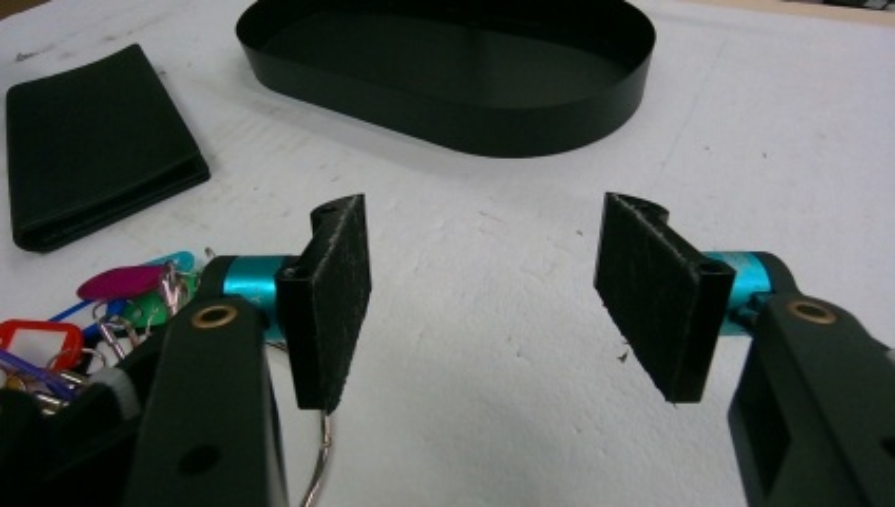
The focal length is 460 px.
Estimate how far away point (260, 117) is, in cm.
29.3
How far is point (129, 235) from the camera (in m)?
0.231
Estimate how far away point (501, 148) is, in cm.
23.6
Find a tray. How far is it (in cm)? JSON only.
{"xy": [494, 79], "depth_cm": 29.4}
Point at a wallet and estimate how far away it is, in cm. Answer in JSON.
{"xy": [100, 142], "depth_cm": 26.9}
